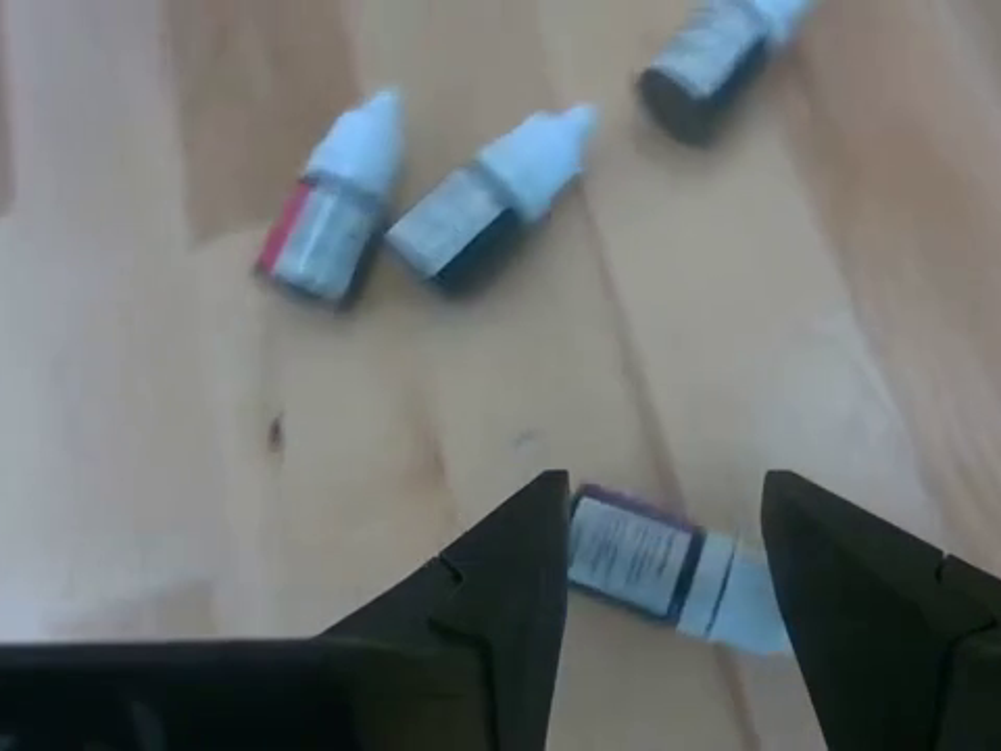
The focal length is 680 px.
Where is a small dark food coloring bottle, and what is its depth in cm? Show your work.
Position in the image: (653, 564)
Edges: (663, 623), (701, 528)
Apparent size = √((701 - 663)² + (623 - 528)²) = 102 px
Real size ≈ 1.7 cm
Depth = focal length × real size / apparent size = 680 × 1.7 / 102 = 11.3 cm
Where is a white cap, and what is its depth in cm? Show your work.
Position in the image: (532, 157)
Edges: (526, 120), (570, 178)
Apparent size = √((570 - 526)² + (178 - 120)²) = 73 px
Real size ≈ 1.4 cm
Depth = focal length × real size / apparent size = 680 × 1.4 / 73 = 13.0 cm
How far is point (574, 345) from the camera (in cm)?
13.8
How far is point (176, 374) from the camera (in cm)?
14.8
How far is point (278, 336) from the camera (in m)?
0.147
